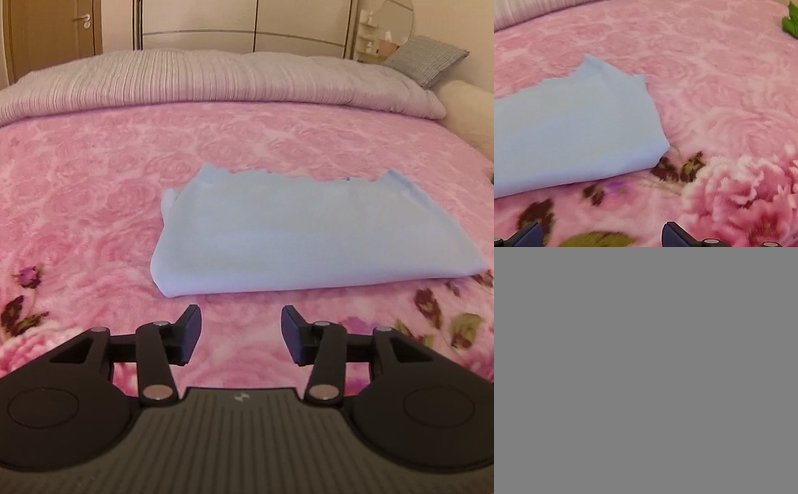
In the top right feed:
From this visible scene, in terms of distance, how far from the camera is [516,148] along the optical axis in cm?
27.7

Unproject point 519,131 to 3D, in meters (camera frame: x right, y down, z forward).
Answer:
(-0.154, 0.007, 0.303)

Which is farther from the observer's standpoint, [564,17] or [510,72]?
[564,17]

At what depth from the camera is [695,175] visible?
10.31 inches

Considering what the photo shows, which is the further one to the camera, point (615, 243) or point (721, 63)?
point (721, 63)

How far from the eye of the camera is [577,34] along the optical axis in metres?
0.59

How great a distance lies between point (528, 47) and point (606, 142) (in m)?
0.42

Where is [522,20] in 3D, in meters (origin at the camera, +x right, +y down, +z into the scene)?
(-0.373, -0.345, 0.749)

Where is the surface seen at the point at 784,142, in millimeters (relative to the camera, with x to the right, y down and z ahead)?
(165, 16, 289)

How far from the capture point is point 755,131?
306 mm

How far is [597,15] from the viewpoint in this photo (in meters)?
0.69

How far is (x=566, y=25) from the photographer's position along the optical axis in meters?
0.65

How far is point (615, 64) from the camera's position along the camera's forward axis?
0.46 meters

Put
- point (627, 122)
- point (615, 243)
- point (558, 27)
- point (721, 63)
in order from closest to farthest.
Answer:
point (615, 243) < point (627, 122) < point (721, 63) < point (558, 27)

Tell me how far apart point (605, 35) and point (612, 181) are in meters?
0.41

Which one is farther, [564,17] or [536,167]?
[564,17]

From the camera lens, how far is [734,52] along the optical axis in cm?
48.2

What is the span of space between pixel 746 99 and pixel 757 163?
0.399ft

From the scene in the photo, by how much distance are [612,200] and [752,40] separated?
464mm

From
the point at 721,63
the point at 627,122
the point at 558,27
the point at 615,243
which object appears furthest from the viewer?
the point at 558,27

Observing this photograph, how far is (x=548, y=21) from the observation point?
2.320ft

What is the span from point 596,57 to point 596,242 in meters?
0.37

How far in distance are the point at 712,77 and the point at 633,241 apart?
0.949ft
